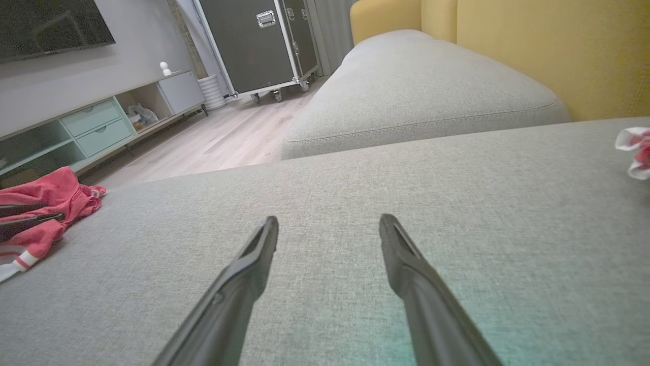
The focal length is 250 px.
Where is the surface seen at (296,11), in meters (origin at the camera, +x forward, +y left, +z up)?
(2.438, 0.289, 1.898)

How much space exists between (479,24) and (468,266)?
3.612ft

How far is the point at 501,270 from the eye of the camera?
0.413 feet

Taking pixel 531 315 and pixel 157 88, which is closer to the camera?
pixel 531 315

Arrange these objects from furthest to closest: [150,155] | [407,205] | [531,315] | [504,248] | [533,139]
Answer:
[150,155]
[533,139]
[407,205]
[504,248]
[531,315]

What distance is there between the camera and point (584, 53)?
0.392 meters

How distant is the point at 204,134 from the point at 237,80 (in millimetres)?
732

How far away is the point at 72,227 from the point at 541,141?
543mm

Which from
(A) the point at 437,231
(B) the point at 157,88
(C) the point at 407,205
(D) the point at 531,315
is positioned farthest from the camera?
(B) the point at 157,88

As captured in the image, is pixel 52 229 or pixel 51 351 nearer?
pixel 51 351

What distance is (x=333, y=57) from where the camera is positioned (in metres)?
3.184

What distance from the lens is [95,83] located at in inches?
79.19

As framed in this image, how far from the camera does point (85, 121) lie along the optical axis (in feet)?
5.424

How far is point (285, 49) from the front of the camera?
2.225 meters

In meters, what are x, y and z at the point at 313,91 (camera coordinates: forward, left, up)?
(2.574, 0.127, 1.150)

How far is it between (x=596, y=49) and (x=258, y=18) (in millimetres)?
2420

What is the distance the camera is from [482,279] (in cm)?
12.4

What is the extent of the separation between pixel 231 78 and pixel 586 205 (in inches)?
111.18

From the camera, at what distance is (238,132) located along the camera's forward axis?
1.936m

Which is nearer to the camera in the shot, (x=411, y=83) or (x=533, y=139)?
(x=533, y=139)

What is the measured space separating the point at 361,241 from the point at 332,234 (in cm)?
2.3

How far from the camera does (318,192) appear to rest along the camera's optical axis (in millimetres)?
228

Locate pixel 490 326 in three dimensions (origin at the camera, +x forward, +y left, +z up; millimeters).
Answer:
(106, -72, -54)
